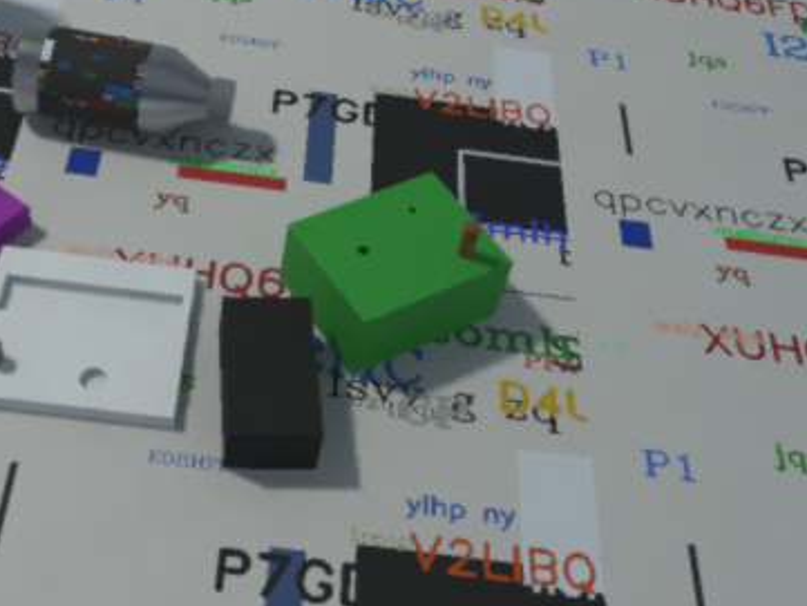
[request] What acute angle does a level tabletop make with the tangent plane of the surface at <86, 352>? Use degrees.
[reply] 0°.
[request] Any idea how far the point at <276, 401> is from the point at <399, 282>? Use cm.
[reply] 9.8 cm.
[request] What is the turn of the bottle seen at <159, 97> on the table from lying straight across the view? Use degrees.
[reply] 5°.
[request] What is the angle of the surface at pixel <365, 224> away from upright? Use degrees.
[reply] 90°.
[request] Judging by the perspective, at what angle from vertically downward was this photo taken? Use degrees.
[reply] 42°.
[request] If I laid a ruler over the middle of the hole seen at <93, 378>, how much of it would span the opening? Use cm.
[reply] 1.5 cm.
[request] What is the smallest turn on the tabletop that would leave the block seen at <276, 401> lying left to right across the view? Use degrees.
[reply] 83°.
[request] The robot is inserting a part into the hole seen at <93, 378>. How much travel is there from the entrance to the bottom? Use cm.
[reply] 0.5 cm.
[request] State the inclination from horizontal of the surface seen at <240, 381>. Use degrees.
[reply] 0°.
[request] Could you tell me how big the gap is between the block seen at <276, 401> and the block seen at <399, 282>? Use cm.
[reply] 0.9 cm.
